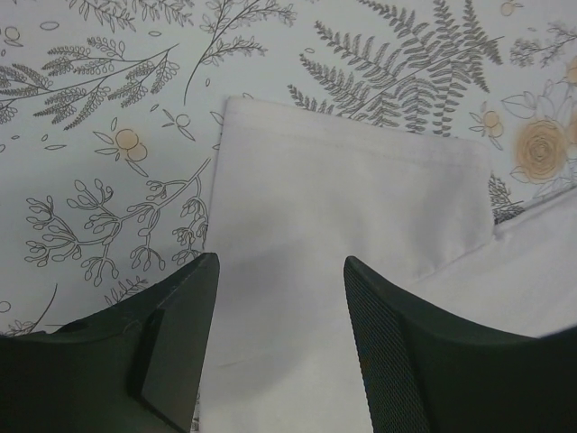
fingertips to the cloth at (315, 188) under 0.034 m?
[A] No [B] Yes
[A] No
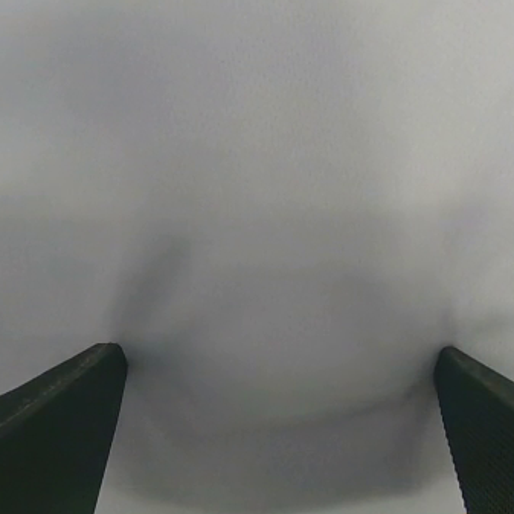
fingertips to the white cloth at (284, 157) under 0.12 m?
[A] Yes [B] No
[A] Yes
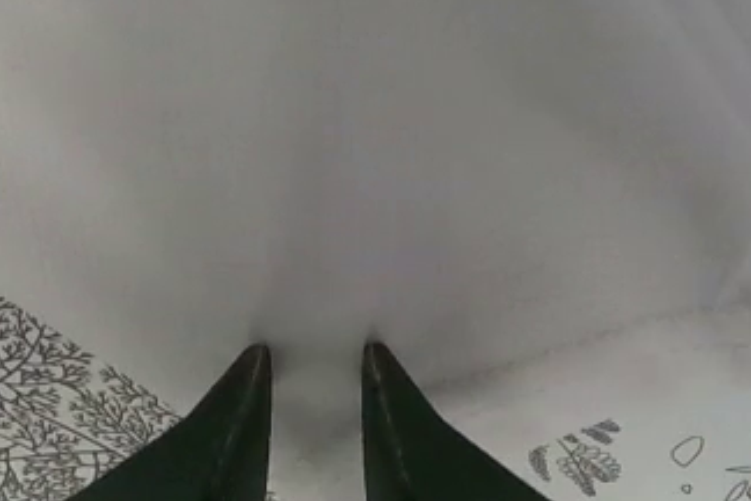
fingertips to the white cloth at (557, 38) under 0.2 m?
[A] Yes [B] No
[A] Yes
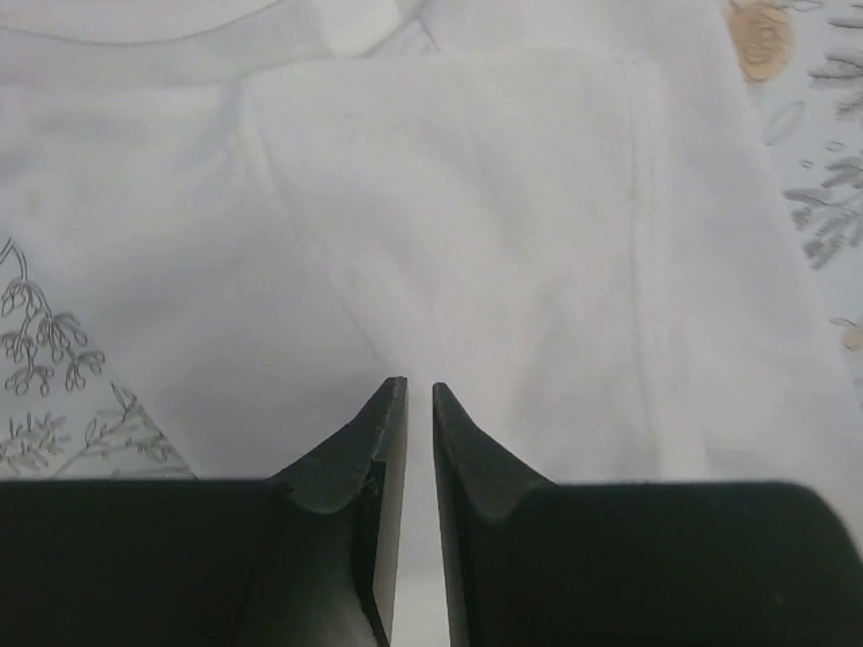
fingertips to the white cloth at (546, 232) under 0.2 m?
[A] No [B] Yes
[B] Yes
